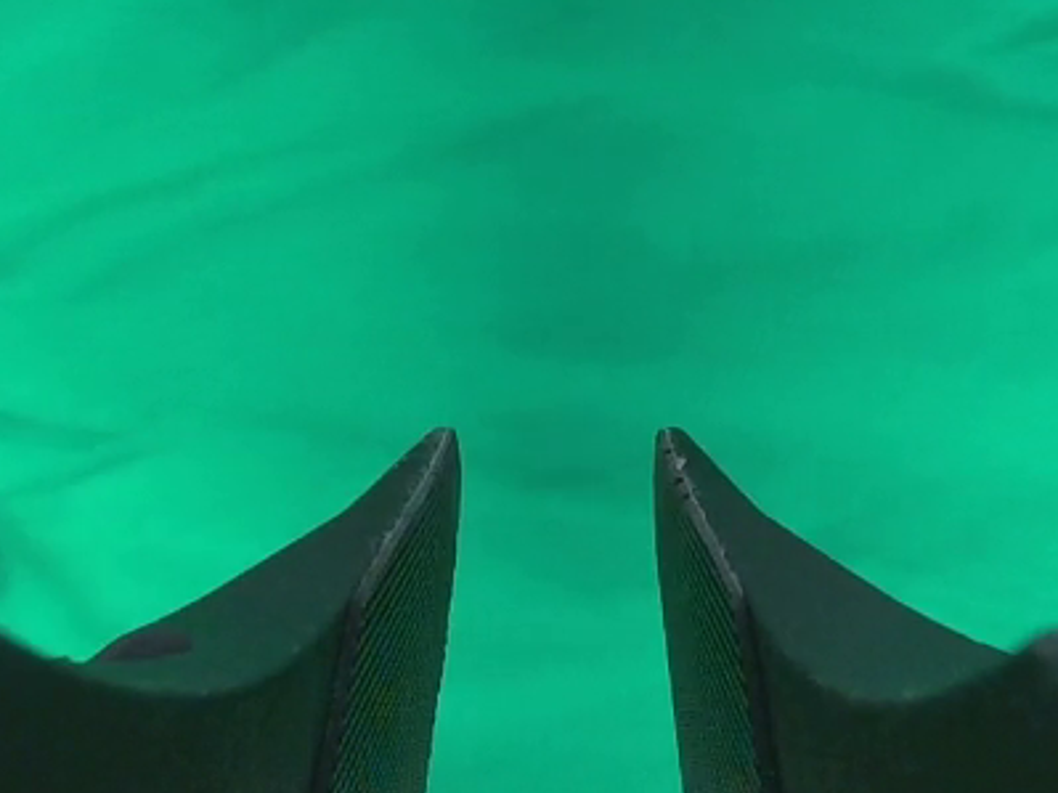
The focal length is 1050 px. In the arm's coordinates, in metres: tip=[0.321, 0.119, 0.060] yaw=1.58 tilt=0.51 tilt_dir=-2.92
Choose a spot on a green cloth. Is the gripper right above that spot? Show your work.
Green cloth: pixel (205, 131)
Going straight down, the gripper lands at: (585, 330)
Error right in the picture: about -0.069 m
Error up in the picture: about 0.035 m
Picture right, in the arm's axes = (cos(yaw), sin(yaw)) = (cos(1.58), sin(1.58)) = (-0.009, 1.000)
Picture up, in the arm's axes = (-sin(yaw), cos(yaw)) = (-1.000, -0.009)
Move = error right * picture right + error up * picture up = -0.069 * (-0.009, 1.000) + 0.035 * (-1.000, -0.009) = (-0.034, -0.069) m
New position = tip + move = (0.321, 0.119) + (-0.034, -0.069) = (0.287, 0.050) m
Distance to move = sqrt((-0.034)^2 + (-0.069)^2) = 0.077 m
Lined up (within 0.02 m)? 0.077 >= 0.02, so no
